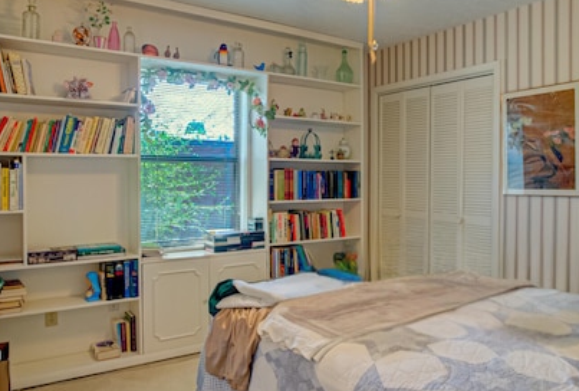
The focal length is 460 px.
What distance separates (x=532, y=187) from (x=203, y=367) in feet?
8.51

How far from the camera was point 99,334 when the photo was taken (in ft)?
10.6

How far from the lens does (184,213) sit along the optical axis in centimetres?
363

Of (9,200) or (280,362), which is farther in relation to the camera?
(9,200)

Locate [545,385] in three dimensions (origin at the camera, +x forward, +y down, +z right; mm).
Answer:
(1296, 531, 715)

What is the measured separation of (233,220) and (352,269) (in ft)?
4.03

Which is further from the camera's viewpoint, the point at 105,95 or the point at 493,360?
the point at 105,95

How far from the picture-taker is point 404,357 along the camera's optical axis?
1483 mm

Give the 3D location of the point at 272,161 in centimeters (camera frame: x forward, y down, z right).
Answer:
(397, -30, -15)

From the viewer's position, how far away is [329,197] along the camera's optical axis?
414 cm

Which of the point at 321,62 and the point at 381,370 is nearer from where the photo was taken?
the point at 381,370

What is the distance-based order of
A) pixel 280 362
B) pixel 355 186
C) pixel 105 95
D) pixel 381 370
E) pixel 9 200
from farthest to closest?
pixel 355 186 → pixel 105 95 → pixel 9 200 → pixel 280 362 → pixel 381 370

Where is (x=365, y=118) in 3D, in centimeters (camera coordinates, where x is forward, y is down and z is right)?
(458, -78, 76)

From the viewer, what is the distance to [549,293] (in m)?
2.31

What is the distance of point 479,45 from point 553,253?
1.69m

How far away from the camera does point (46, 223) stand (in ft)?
9.98

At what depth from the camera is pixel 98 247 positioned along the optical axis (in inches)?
121

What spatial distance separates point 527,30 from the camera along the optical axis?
10.8 ft

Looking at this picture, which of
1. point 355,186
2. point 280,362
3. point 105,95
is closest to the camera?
point 280,362

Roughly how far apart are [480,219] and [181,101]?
8.41ft

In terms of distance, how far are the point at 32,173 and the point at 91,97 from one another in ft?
2.09

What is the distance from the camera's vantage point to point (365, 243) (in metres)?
4.52

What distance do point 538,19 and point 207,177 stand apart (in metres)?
2.73
